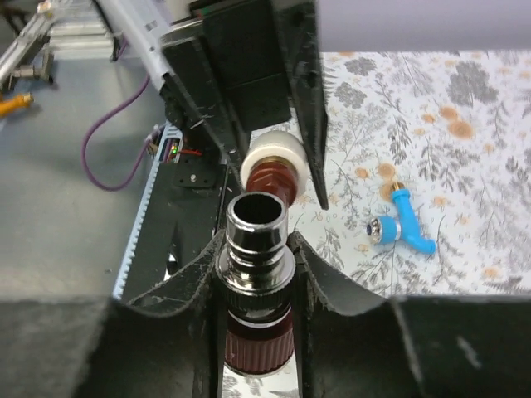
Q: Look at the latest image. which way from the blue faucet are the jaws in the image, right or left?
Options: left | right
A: left
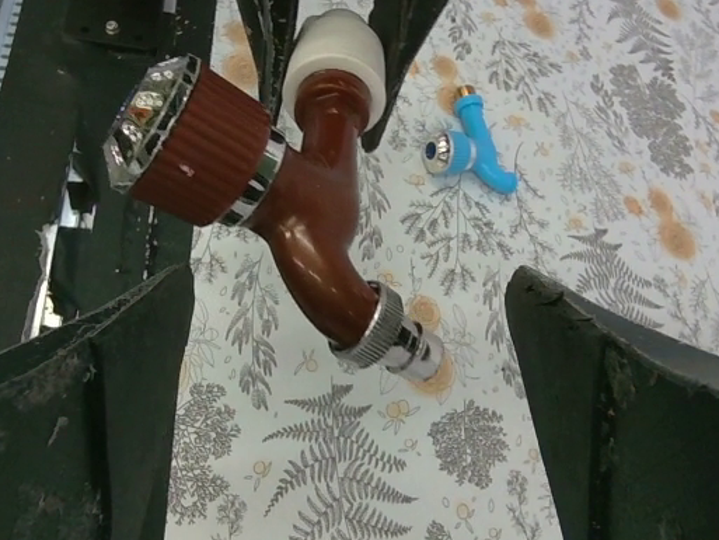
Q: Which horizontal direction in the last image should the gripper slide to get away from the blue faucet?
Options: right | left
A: left
